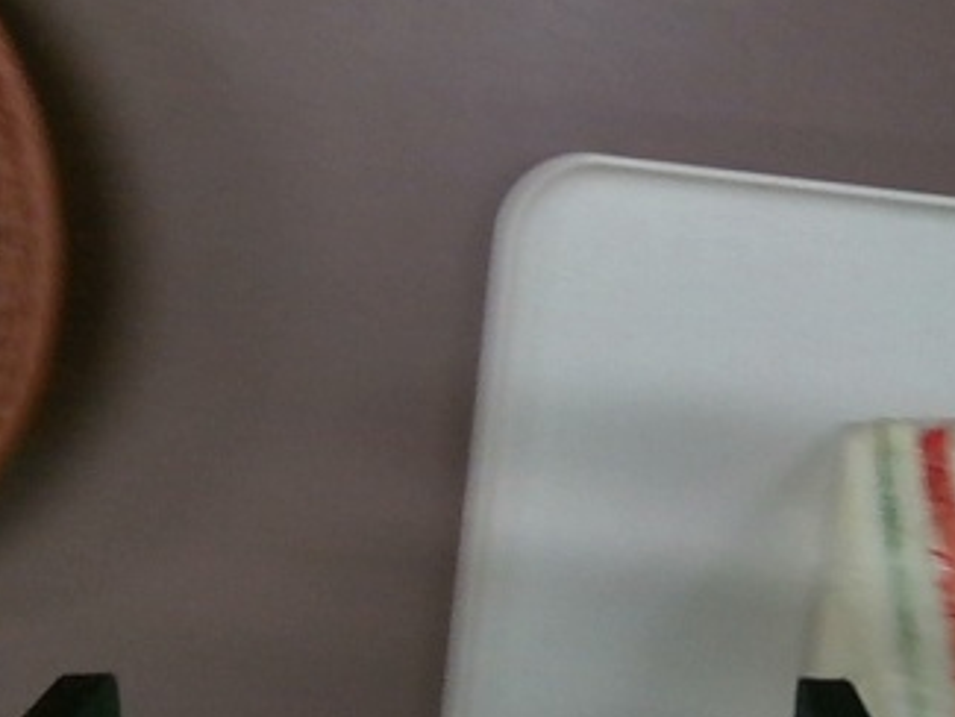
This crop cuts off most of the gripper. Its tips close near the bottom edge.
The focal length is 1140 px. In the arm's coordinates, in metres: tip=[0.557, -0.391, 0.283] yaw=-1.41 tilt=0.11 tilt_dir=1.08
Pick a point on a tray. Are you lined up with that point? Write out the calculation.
Tray: pixel (662, 492)
Spot straight below the gripper: (582, 392)
Error right in the image ≈ 0.031 m
Error up in the image ≈ -0.039 m
Image right, in the arm's axes = (cos(yaw), sin(yaw)) = (cos(-1.41), sin(-1.41)) = (0.160, -0.987)
Image up, in the arm's axes = (-sin(yaw), cos(yaw)) = (0.987, 0.160)
Move = error right × image right + error up × image up = 0.031 × (0.160, -0.987) + (-0.039) × (0.987, 0.160) = (-0.034, -0.037) m
Target = tip + move = (0.557, -0.391) + (-0.034, -0.037) = (0.523, -0.428) m
Distance to move = √((-0.034)² + (-0.037)²) = 0.050 m
Lined up (within 0.02 m)? 0.050 ≥ 0.02, so no
